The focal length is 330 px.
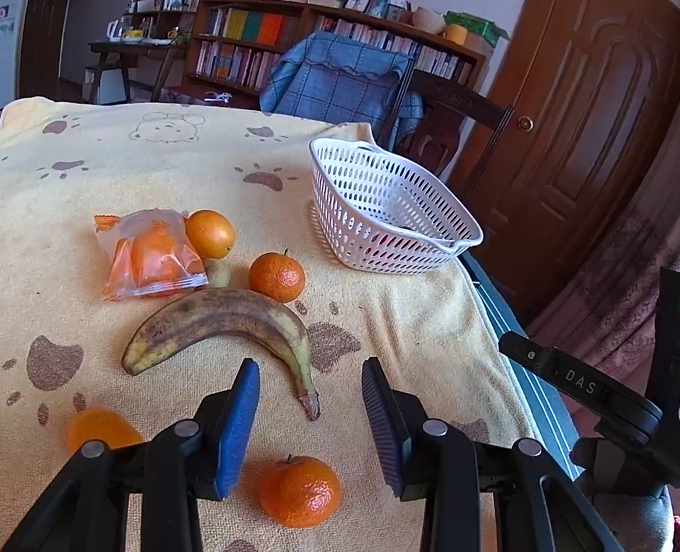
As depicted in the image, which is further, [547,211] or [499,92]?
[547,211]

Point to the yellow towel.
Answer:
[24, 231]

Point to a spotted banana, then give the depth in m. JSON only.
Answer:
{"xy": [223, 329], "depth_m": 0.189}

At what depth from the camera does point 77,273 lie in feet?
0.604

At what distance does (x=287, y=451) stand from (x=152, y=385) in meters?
0.087

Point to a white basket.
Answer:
[387,215]

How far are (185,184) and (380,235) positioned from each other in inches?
8.18

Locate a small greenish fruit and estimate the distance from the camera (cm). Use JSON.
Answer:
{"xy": [218, 273], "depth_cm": 21.2}

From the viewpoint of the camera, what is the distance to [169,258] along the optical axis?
182mm

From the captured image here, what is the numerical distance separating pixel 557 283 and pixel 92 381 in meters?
1.713

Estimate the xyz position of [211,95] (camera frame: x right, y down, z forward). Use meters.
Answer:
(-0.611, -0.899, 1.334)

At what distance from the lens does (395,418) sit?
0.275 feet

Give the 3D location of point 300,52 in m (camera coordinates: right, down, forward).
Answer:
(-0.137, -0.911, 1.088)

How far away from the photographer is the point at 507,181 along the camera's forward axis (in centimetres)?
131.0

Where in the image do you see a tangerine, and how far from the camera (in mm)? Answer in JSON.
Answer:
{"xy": [299, 490], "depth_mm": 121}

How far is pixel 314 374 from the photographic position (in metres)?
0.207

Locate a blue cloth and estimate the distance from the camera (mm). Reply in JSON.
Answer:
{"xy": [340, 78], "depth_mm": 1090}

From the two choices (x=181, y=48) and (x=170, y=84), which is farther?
(x=170, y=84)

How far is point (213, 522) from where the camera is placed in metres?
0.116

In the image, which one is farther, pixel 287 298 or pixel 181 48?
pixel 181 48

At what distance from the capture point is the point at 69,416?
0.120 m

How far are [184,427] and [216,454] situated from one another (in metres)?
0.013

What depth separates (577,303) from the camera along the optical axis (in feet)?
3.620
